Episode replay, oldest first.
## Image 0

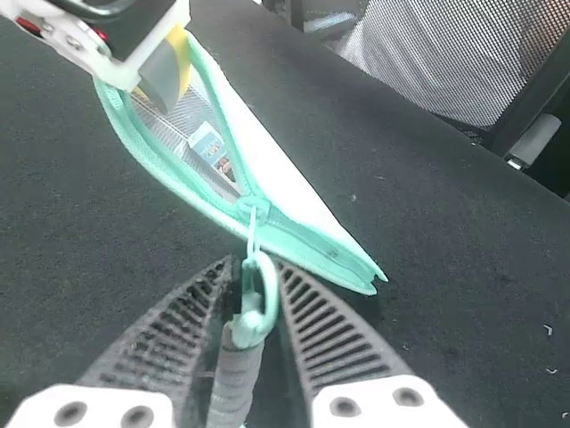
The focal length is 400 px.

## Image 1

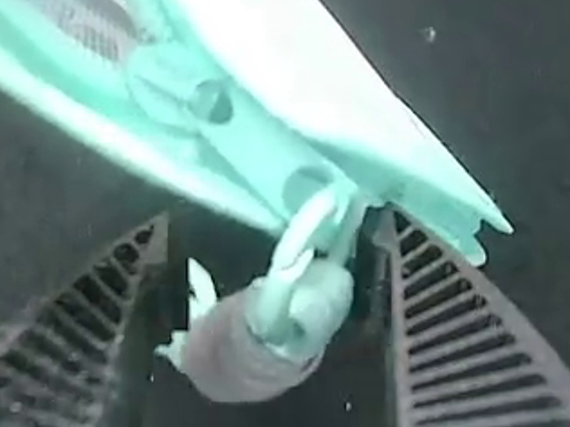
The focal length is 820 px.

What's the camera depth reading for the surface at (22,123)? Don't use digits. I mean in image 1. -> twenty-eight centimetres
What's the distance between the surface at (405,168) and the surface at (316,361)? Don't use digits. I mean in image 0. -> thirty-five centimetres
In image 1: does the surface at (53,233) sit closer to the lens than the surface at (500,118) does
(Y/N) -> Y
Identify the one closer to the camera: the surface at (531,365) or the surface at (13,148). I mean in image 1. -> the surface at (531,365)
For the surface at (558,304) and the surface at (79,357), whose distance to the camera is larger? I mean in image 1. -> the surface at (558,304)
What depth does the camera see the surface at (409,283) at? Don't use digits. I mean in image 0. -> thirty-two centimetres
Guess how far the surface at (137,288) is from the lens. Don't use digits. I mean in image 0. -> twenty-eight centimetres
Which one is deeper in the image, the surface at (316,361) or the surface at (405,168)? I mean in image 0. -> the surface at (405,168)
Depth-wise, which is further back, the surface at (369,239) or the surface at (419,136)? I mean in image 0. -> the surface at (419,136)
